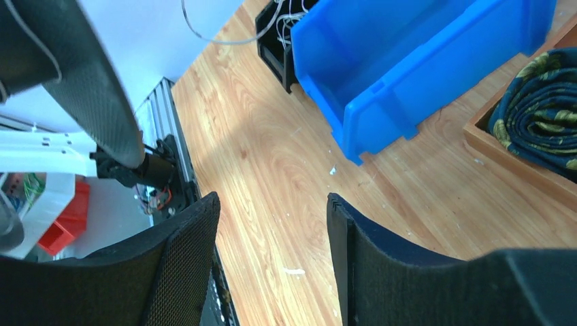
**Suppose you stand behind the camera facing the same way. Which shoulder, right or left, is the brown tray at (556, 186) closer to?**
Right.

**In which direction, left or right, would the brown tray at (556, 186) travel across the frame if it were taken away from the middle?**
Right.

